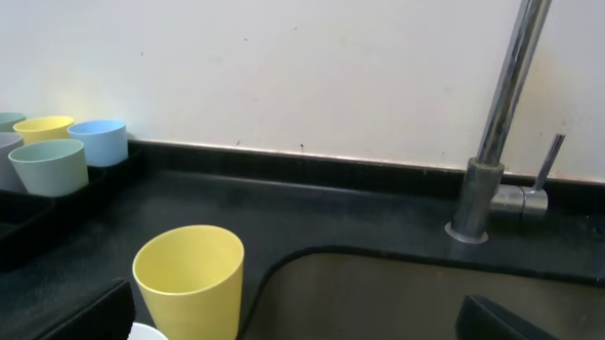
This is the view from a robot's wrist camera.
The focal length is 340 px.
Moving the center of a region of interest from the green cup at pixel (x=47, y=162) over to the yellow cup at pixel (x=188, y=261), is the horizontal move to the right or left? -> right
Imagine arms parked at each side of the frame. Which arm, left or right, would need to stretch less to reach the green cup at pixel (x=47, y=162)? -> left
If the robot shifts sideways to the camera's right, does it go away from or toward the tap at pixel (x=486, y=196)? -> toward
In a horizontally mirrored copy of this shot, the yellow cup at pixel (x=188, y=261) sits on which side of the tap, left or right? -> right
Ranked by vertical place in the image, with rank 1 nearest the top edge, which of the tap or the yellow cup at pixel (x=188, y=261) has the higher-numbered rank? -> the yellow cup
